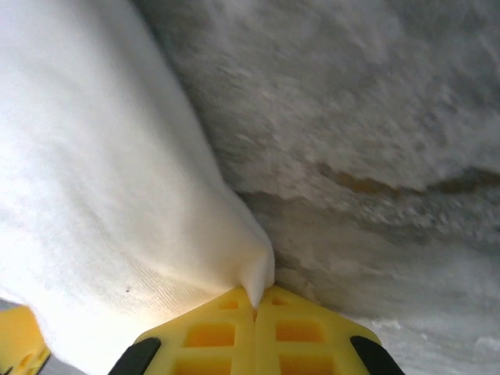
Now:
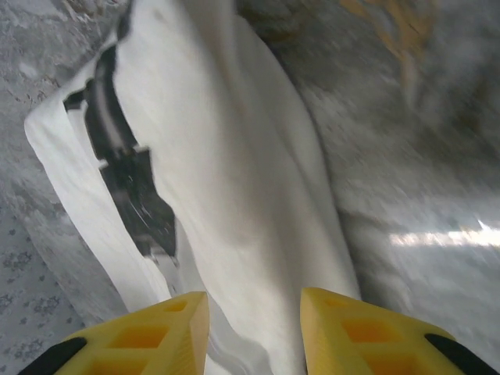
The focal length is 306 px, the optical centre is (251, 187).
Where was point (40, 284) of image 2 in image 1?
out of view
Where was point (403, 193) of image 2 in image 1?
[250, 142]
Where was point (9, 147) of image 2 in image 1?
out of view
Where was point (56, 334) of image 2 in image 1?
out of view
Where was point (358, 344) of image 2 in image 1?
on the gripper
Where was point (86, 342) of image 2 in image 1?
on the gripper
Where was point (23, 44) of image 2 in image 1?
out of view
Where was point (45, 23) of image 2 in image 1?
out of view
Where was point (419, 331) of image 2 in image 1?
on the gripper
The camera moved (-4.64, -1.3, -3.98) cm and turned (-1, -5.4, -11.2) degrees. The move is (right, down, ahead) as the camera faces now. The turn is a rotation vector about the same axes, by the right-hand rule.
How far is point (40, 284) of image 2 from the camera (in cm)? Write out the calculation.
In image 1: out of view, so can't triangulate
Depth ≈ 65.0 cm
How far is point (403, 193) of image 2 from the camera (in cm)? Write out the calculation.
In image 1: (250, 142)
Lens distortion: small
With the camera's turn undone = (250, 142) rotated by (1, 5.4, 11.2) degrees = (288, 140)
Shift in x = 288 - 403 = -115 px
Pixels from centre = 288 - 251 = 37 px
Depth = (focal length * move right - pixels from centre * move ahead) / shift = (306 * (-4.64) - 37 * (-3.98)) / (-115) = (-1419.84 - (-147.26)) / (-115) = -1272.58 / (-115) = 11.1 cm
